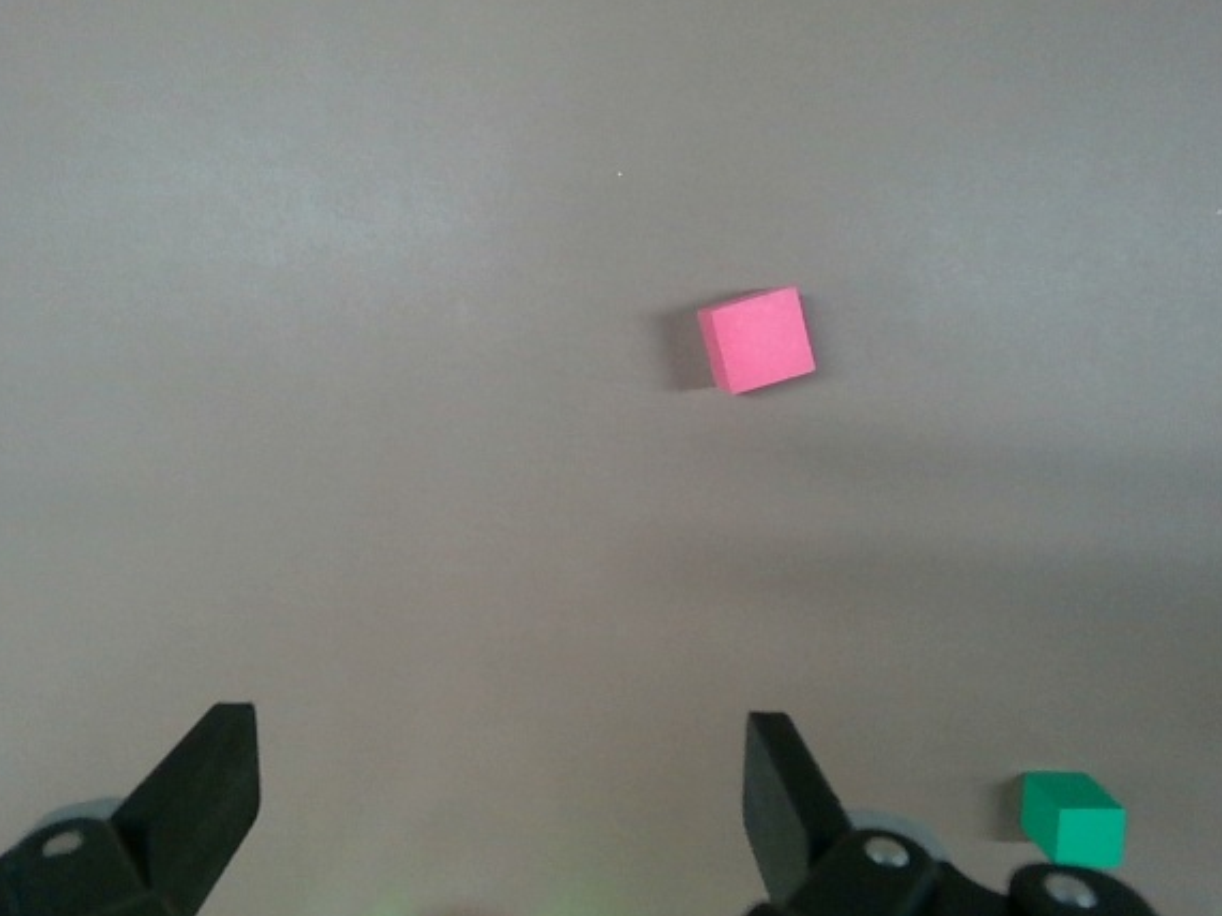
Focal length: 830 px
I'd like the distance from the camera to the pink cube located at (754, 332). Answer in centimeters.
Roughly 55.9cm
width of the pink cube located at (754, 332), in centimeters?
Roughly 6.5cm
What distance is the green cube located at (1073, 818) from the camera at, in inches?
Roughly 24.5in
